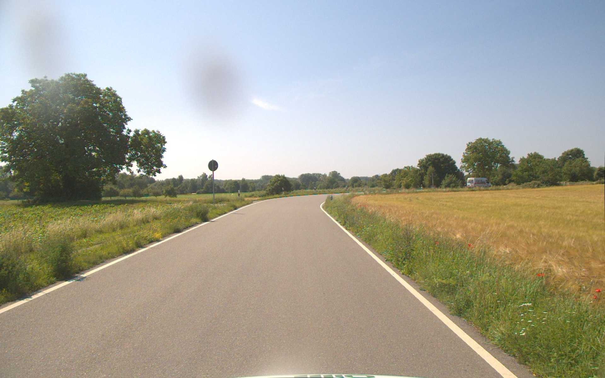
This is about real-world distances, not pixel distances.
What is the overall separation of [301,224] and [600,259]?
13334 millimetres

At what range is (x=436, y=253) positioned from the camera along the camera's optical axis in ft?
30.9

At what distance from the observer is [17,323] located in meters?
5.75

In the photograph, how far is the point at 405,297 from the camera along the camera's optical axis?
719 cm

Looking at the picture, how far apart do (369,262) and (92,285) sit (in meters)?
5.30

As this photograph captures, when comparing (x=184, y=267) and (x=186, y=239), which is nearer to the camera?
(x=184, y=267)

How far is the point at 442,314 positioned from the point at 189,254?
681cm

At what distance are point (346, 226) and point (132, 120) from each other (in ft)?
164

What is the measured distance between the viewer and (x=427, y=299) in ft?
24.4

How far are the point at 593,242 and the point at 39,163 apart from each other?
56817mm

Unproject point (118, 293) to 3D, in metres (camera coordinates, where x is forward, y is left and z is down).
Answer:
(7.35, 2.73, 1.48)

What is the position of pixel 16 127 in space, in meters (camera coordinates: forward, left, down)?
(56.47, 32.32, -6.17)

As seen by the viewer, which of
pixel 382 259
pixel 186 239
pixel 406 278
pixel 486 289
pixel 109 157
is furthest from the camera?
pixel 109 157

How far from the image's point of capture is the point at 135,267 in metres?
9.53

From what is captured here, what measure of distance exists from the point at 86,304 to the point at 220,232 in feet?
33.0

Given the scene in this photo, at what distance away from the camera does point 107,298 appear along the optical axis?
701cm

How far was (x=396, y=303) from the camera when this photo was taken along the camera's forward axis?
22.4ft

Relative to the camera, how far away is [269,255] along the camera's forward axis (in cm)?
1137

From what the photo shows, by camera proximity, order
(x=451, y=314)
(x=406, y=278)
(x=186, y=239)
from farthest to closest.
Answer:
(x=186, y=239) > (x=406, y=278) > (x=451, y=314)

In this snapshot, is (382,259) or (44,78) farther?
(44,78)

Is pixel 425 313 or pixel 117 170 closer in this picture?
pixel 425 313

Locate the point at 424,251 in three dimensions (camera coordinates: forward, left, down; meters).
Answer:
(8.98, -2.07, 1.11)

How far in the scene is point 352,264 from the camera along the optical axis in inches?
402
